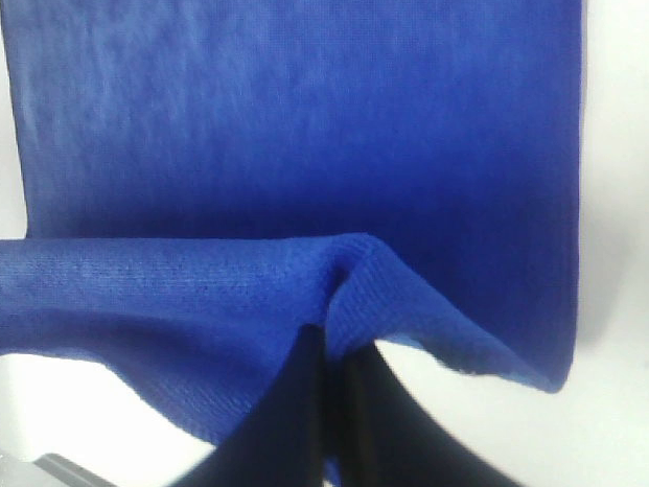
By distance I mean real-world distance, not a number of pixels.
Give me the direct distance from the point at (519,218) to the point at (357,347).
Around 3.7 in

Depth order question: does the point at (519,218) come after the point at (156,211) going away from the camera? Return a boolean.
False

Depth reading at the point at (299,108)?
Around 8.2 in

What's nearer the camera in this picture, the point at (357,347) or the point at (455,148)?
The point at (357,347)

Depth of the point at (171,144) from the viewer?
Around 9.8 in

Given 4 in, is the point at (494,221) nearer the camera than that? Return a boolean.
False

